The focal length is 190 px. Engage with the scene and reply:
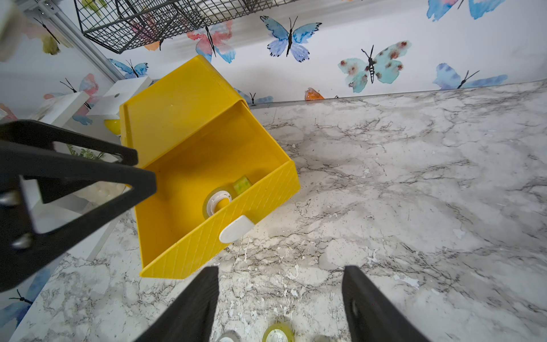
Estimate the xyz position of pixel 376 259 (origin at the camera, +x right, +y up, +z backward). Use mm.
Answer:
(168, -138, -316)

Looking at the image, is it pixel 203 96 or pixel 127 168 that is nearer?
pixel 127 168

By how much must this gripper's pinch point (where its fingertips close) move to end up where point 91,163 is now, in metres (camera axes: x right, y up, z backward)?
(-0.091, 0.053, 0.002)

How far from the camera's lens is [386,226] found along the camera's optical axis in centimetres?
33.7

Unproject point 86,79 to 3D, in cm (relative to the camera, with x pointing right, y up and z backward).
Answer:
(-59.6, 26.5, -60.4)

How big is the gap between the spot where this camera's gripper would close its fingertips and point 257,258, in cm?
29.7

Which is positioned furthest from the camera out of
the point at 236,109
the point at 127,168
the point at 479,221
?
the point at 479,221

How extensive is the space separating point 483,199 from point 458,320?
184 millimetres

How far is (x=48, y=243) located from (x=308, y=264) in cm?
32.8

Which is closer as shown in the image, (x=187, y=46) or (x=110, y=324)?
(x=110, y=324)

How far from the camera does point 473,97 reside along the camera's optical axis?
1.368 feet

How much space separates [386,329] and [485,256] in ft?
1.178

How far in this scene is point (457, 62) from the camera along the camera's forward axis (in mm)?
421

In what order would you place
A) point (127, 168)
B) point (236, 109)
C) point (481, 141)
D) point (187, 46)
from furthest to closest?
point (187, 46)
point (481, 141)
point (236, 109)
point (127, 168)

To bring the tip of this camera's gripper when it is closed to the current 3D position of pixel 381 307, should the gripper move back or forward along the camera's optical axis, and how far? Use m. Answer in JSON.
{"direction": "back", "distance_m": 0.028}

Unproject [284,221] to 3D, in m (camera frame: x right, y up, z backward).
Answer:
(0.020, -0.099, -0.392)

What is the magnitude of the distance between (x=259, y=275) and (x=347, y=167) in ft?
0.883

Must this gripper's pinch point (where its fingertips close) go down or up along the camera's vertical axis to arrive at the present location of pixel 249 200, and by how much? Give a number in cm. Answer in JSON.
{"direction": "up", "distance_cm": 2.0}

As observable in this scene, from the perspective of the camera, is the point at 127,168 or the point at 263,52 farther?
the point at 263,52

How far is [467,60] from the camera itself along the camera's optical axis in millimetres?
414

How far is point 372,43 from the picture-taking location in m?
0.436

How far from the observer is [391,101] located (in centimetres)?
47.6

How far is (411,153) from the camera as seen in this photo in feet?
1.287

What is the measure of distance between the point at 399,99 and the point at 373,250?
35.3 centimetres

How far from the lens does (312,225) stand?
1.220 ft

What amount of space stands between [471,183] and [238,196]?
404 mm

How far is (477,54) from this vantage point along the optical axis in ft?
1.319
